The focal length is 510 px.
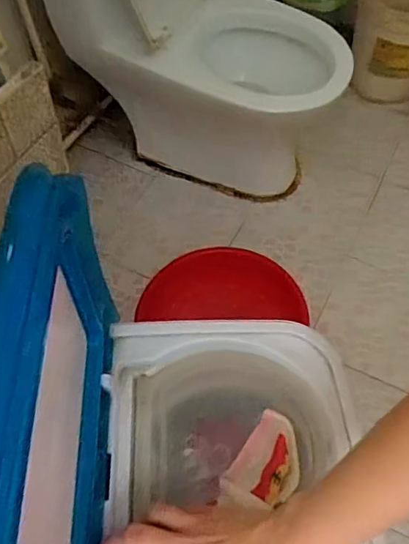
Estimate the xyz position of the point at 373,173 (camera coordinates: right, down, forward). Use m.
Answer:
(0.500, -0.291, 1.454)

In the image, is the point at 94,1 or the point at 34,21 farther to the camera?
the point at 34,21

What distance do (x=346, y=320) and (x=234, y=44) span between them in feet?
2.54

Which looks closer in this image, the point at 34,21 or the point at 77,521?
the point at 77,521

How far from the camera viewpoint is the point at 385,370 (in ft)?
3.84

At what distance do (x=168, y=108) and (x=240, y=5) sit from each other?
0.32m

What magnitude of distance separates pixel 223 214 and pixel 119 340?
3.085ft

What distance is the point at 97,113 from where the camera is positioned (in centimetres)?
139.8

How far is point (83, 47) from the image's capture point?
1.14 metres

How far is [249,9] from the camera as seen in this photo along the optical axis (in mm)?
1205

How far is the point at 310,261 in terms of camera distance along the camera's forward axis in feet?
4.31

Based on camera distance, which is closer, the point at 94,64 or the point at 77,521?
the point at 77,521

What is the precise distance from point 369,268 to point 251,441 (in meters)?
0.93

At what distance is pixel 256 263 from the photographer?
3.894 ft

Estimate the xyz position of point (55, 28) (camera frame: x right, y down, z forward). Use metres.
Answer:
(-0.302, -0.508, 1.133)

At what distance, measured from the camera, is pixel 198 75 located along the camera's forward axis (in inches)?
42.81

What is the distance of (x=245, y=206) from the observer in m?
1.41

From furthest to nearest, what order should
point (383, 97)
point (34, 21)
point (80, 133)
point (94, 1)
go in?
point (383, 97) > point (80, 133) > point (34, 21) > point (94, 1)

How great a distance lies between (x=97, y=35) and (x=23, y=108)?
49.7 cm

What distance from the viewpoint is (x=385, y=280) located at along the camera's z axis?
129.3 cm

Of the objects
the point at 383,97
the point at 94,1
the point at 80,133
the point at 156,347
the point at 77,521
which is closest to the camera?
the point at 77,521

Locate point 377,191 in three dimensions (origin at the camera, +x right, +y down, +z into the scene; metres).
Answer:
(0.497, -0.231, 1.411)

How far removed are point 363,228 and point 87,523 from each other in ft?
3.71
